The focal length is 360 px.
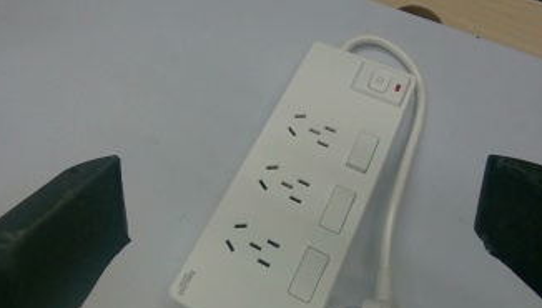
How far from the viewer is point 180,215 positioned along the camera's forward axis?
256 mm

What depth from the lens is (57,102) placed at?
30.0cm

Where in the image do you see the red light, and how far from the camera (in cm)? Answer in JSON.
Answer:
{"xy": [398, 89], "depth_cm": 26.2}

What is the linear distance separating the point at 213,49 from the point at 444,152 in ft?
0.682

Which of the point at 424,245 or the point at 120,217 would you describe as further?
the point at 424,245

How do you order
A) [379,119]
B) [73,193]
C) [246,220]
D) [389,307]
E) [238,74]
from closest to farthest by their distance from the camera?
[73,193], [389,307], [246,220], [379,119], [238,74]

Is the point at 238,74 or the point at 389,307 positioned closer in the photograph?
the point at 389,307

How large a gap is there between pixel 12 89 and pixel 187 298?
0.806 ft

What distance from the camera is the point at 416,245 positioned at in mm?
242

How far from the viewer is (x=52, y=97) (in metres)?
0.302

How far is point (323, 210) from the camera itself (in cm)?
22.9

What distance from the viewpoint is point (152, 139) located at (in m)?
0.283

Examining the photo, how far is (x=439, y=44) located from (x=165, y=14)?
25.1cm

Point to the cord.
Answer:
[403, 177]

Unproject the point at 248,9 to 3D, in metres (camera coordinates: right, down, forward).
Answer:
(-0.022, -0.137, 0.338)

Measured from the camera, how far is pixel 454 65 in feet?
0.986

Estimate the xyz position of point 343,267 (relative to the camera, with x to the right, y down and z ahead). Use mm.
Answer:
(47, 74, 238)

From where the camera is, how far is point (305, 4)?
1.106ft

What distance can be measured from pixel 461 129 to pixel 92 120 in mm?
292
